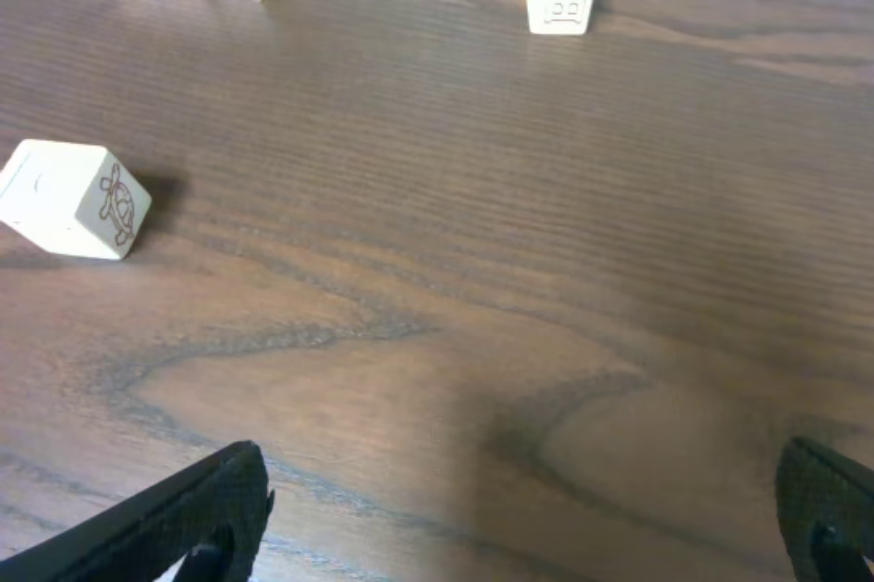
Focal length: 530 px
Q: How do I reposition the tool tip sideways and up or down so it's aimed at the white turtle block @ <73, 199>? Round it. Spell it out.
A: left: fifteen centimetres, up: three centimetres
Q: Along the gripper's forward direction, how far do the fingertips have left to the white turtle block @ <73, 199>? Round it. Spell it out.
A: ten centimetres
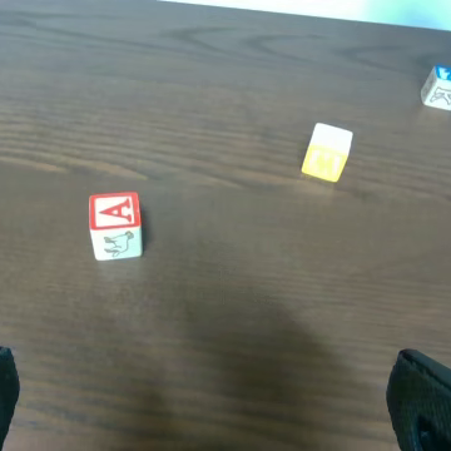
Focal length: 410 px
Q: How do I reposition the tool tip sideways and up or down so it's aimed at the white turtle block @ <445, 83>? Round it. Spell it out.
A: right: twenty-four centimetres, up: two centimetres
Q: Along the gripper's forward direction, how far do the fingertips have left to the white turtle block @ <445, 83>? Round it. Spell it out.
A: thirty-five centimetres
